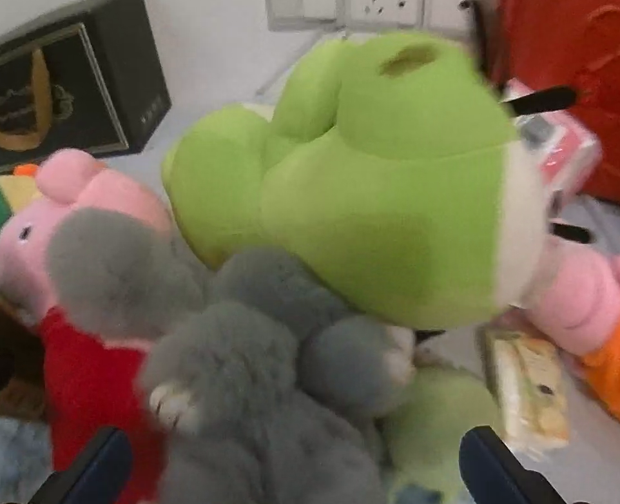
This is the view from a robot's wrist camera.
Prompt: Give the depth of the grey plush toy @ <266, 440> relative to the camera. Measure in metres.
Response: Around 0.111 metres

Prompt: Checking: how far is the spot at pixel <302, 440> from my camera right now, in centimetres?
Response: Around 11.4 centimetres

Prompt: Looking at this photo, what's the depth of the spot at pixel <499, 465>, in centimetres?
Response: Around 7.9 centimetres

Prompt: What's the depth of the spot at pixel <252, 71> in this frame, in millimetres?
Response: Around 445 millimetres

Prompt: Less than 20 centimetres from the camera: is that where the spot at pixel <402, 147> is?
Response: Yes

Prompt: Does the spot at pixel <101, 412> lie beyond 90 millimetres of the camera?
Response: Yes

